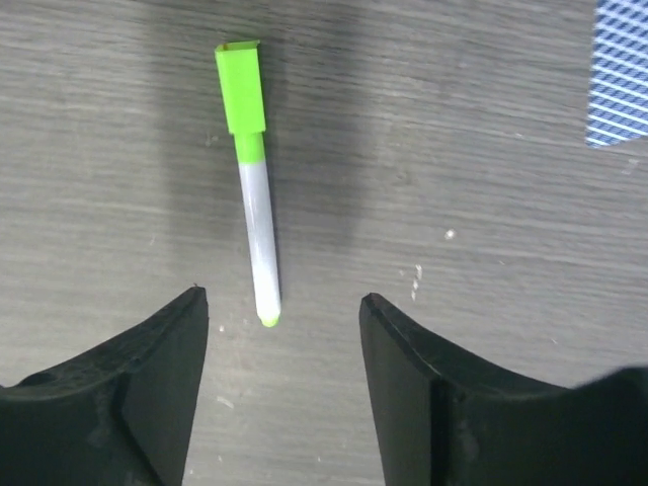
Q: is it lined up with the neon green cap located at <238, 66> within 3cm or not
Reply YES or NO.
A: NO
